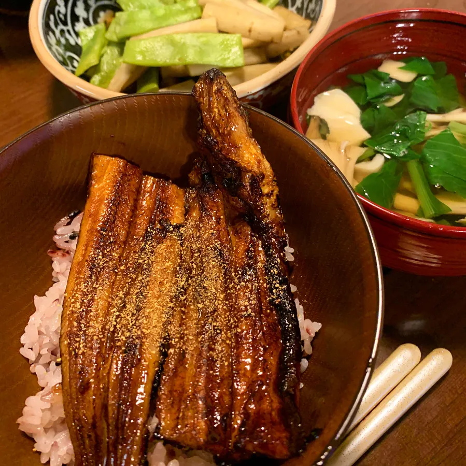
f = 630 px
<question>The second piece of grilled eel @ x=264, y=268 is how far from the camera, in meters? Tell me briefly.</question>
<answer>Around 0.224 meters.</answer>
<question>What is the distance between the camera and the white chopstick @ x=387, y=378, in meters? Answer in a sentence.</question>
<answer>Its depth is about 0.234 meters.</answer>
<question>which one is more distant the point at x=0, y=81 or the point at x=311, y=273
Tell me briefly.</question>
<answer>Farther: the point at x=0, y=81</answer>
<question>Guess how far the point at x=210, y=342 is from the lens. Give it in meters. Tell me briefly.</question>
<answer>Maybe 0.210 meters.</answer>
